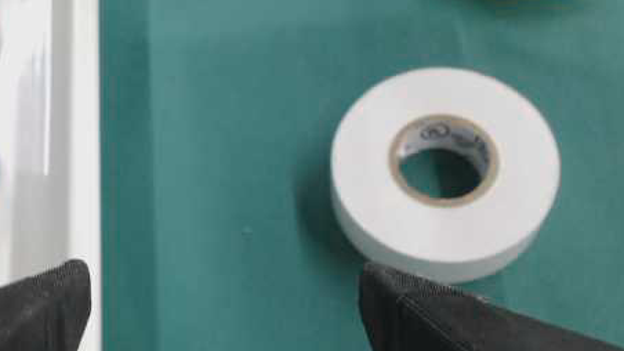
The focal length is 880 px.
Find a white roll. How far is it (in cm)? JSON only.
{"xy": [449, 239], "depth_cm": 28.6}
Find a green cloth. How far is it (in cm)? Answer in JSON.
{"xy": [246, 31], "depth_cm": 35.5}
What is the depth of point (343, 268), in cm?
30.5
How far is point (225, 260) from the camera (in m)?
0.311
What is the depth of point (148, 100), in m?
0.344
